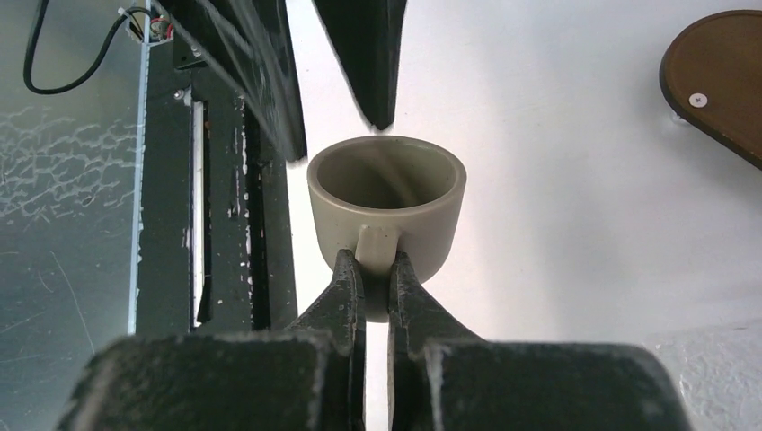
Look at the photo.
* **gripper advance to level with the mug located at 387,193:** 4.0 cm
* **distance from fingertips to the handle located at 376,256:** 2.4 cm
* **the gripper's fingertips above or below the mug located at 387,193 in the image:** below
